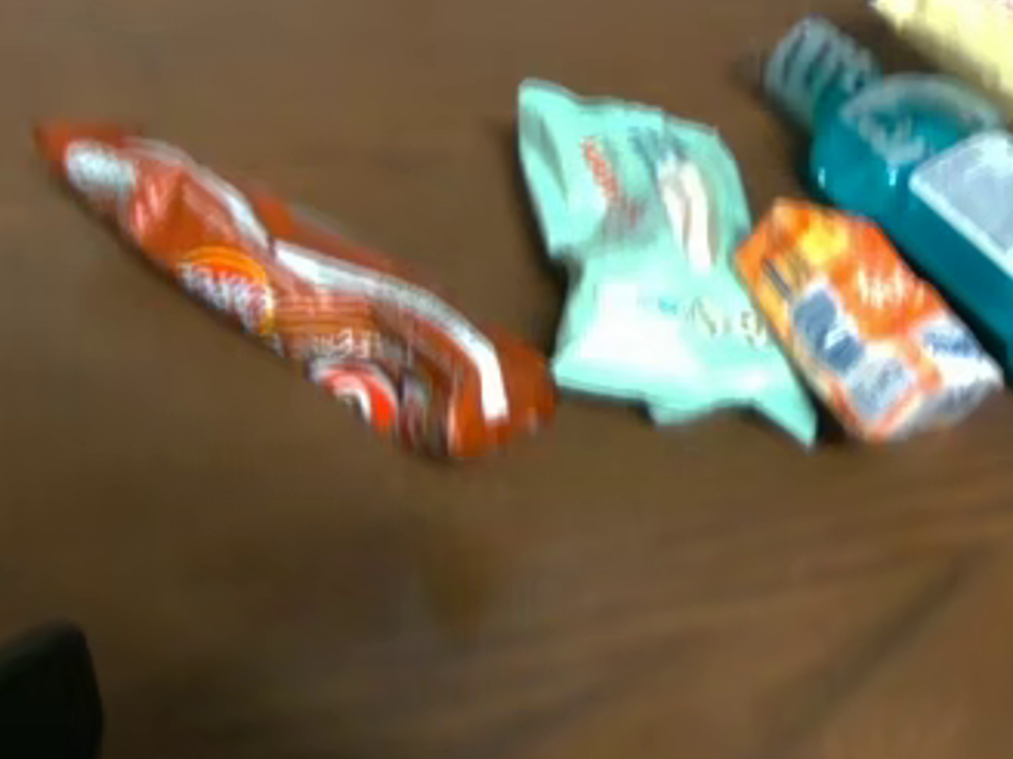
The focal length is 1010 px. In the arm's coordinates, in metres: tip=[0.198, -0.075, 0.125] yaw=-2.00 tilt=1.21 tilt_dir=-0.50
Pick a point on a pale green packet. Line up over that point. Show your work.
Pale green packet: pixel (634, 177)
Going straight down, the gripper lands: below the image
Gap right in the image ≈ 0.039 m
Gap up in the image ≈ 0.201 m
Image right, in the arm's axes = (cos(yaw), sin(yaw)) = (cos(-2.00), sin(-2.00)) = (-0.416, -0.909)
Image up, in the arm's axes = (-sin(yaw), cos(yaw)) = (0.909, -0.416)
Move = gap right × image right + gap up × image up = 0.039 × (-0.416, -0.909) + 0.201 × (0.909, -0.416) = (0.166, -0.119) m
New position = tip + move = (0.198, -0.075) + (0.166, -0.119) = (0.364, -0.194) m
Distance to move = √(0.166² + (-0.119)²) = 0.204 m
Lined up already (within 0.02 m)? 0.204 ≥ 0.02, so no
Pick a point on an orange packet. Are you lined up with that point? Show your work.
Orange packet: pixel (894, 365)
Going straight down, the gripper lands: below the image
Gap right in the image ≈ 0.111 m
Gap up in the image ≈ 0.140 m
Image right, in the arm's axes = (cos(yaw), sin(yaw)) = (cos(-2.00), sin(-2.00)) = (-0.416, -0.909)
Image up, in the arm's axes = (-sin(yaw), cos(yaw)) = (0.909, -0.416)
Move = gap right × image right + gap up × image up = 0.111 × (-0.416, -0.909) + 0.140 × (0.909, -0.416) = (0.081, -0.159) m
New position = tip + move = (0.198, -0.075) + (0.081, -0.159) = (0.279, -0.234) m
Distance to move = √(0.081² + (-0.159)²) = 0.178 m
Lined up (within 0.02 m)? 0.178 ≥ 0.02, so no
